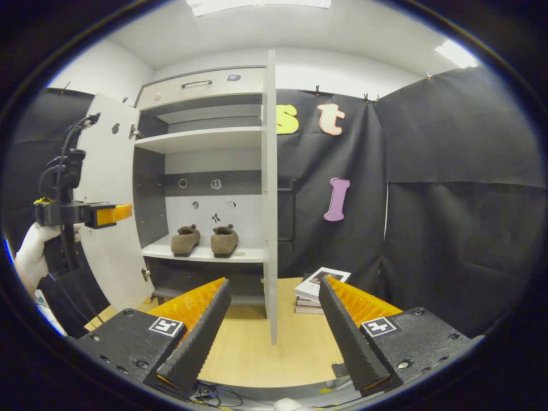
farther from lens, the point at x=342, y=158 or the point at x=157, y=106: The point at x=342, y=158
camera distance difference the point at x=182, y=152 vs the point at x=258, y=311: 5.2 inches
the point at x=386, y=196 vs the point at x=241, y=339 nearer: The point at x=241, y=339
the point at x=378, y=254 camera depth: 43.5 inches
